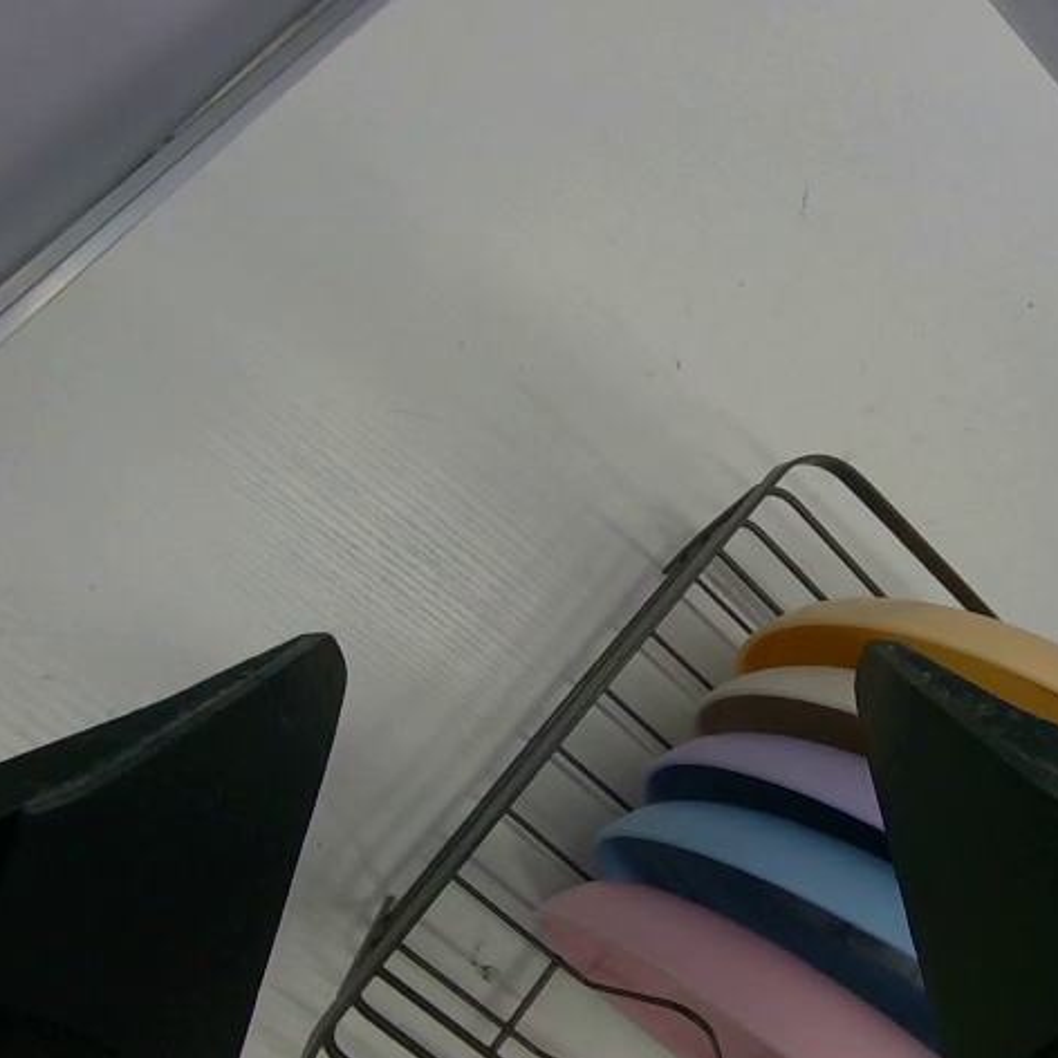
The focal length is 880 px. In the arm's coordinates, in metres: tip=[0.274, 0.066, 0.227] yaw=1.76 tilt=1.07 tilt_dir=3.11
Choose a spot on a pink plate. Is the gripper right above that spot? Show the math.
Pink plate: pixel (783, 1021)
Where the gripper would land: (414, 665)
Error right in the image ~ 0.062 m
Error up in the image ~ -0.083 m
Image right, in the arm's axes = (cos(yaw), sin(yaw)) = (cos(1.76), sin(1.76)) = (-0.188, 0.982)
Image up, in the arm's axes = (-sin(yaw), cos(yaw)) = (-0.982, -0.188)
Move = error right * image right + error up * image up = 0.062 * (-0.188, 0.982) + (-0.083) * (-0.982, -0.188) = (0.070, 0.076) m
New position = tip + move = (0.274, 0.066) + (0.070, 0.076) = (0.344, 0.142) m
Length of the move = sqrt(0.070**2 + 0.076**2) = 0.103 m
Lined up (within 0.02 m)? 0.103 >= 0.02, so no
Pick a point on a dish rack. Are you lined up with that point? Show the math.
Dish rack: pixel (449, 985)
Where the gripper would land: (414, 665)
Error right in the image ~ 0.017 m
Error up in the image ~ -0.120 m
Image right, in the arm's axes = (cos(yaw), sin(yaw)) = (cos(1.76), sin(1.76)) = (-0.188, 0.982)
Image up, in the arm's axes = (-sin(yaw), cos(yaw)) = (-0.982, -0.188)
Move = error right * image right + error up * image up = 0.017 * (-0.188, 0.982) + (-0.120) * (-0.982, -0.188) = (0.115, 0.039) m
New position = tip + move = (0.274, 0.066) + (0.115, 0.039) = (0.389, 0.105) m
Length of the move = sqrt(0.115**2 + 0.039**2) = 0.121 m
Lined up (within 0.02 m)? 0.121 >= 0.02, so no
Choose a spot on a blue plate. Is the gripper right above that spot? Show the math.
Blue plate: pixel (799, 886)
Where the gripper would land: (414, 665)
Error right in the image ~ 0.071 m
Error up in the image ~ -0.055 m
Image right, in the arm's axes = (cos(yaw), sin(yaw)) = (cos(1.76), sin(1.76)) = (-0.188, 0.982)
Image up, in the arm's axes = (-sin(yaw), cos(yaw)) = (-0.982, -0.188)
Move = error right * image right + error up * image up = 0.071 * (-0.188, 0.982) + (-0.055) * (-0.982, -0.188) = (0.041, 0.080) m
New position = tip + move = (0.274, 0.066) + (0.041, 0.080) = (0.315, 0.146) m
Length of the move = sqrt(0.041**2 + 0.080**2) = 0.090 m
Lined up (within 0.02 m)? 0.090 >= 0.02, so no
